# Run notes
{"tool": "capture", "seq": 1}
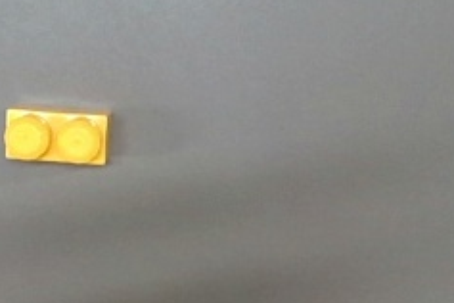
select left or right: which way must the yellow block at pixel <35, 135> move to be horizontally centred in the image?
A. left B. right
B
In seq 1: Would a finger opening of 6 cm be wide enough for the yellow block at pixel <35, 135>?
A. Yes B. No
A
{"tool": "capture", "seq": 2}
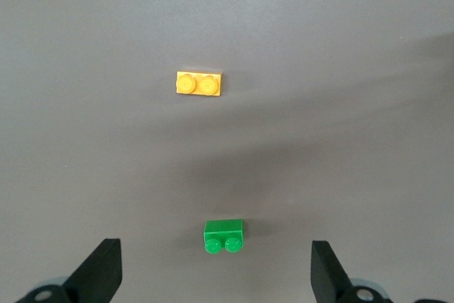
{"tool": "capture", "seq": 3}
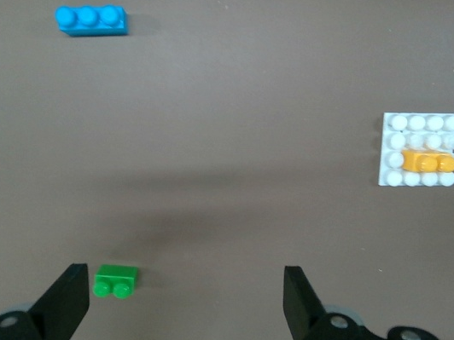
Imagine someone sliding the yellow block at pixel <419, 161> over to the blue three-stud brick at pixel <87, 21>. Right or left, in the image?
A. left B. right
A
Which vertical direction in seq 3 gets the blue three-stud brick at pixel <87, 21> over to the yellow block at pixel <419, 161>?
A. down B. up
A
